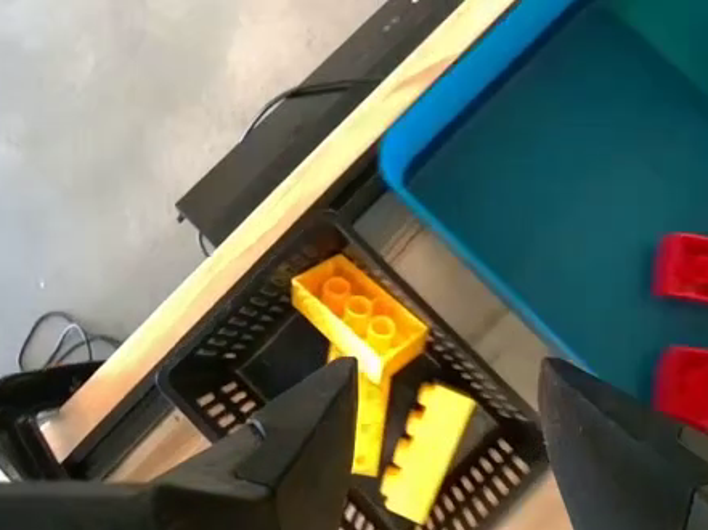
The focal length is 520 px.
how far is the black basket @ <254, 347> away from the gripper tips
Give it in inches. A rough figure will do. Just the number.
8
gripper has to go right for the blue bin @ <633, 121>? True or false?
true
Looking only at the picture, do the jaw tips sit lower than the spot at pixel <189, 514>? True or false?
false
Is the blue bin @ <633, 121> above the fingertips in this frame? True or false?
true
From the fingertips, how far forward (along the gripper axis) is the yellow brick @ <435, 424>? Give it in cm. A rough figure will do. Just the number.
12
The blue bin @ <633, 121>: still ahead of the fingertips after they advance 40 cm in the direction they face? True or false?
false
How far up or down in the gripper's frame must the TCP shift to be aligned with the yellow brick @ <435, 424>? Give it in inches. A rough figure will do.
4 down
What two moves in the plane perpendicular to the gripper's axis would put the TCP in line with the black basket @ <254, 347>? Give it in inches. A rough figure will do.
4 left, 3 down
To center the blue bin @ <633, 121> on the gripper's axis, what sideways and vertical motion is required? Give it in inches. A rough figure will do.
5 right, 2 up
